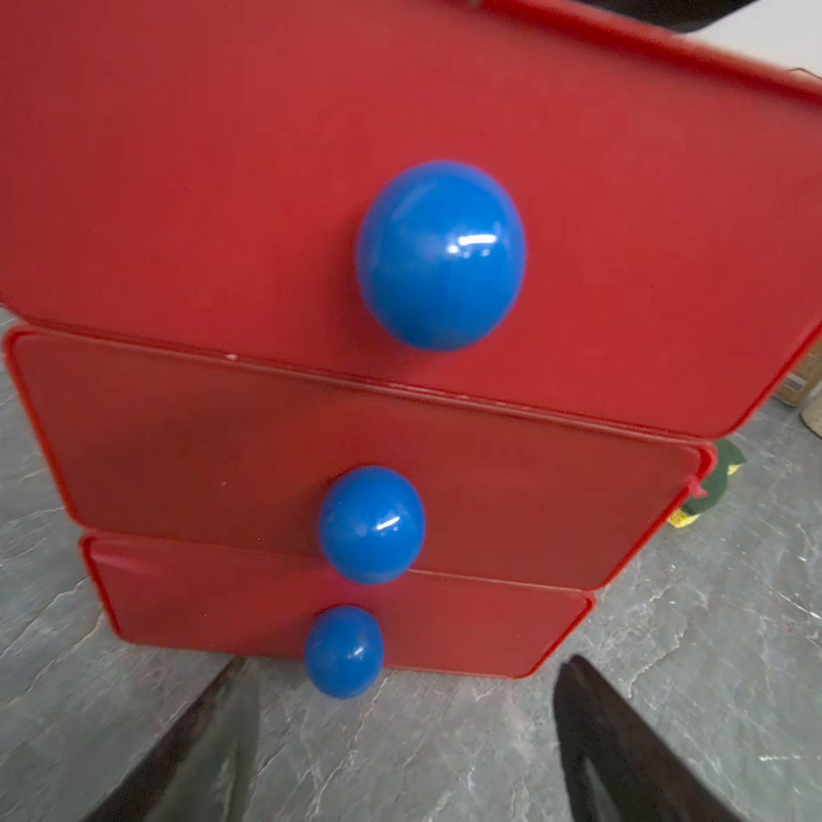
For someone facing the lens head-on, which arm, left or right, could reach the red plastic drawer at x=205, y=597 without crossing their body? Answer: right
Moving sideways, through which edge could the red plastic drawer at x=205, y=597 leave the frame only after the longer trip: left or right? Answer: right
